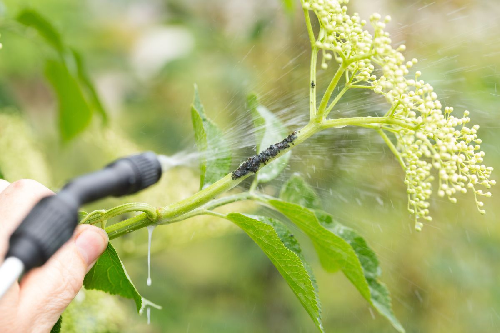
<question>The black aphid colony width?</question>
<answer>Roughly 5 mm.</answer>
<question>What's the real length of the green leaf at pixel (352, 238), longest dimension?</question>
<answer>around 102 mm</answer>
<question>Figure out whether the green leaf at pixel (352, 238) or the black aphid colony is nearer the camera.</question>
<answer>It's the black aphid colony.</answer>
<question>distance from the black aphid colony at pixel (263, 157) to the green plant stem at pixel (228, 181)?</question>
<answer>approx 20 mm</answer>
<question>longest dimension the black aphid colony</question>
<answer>That's around 35 mm.</answer>
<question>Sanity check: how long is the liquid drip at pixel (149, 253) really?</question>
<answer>Estimated 38 mm.</answer>
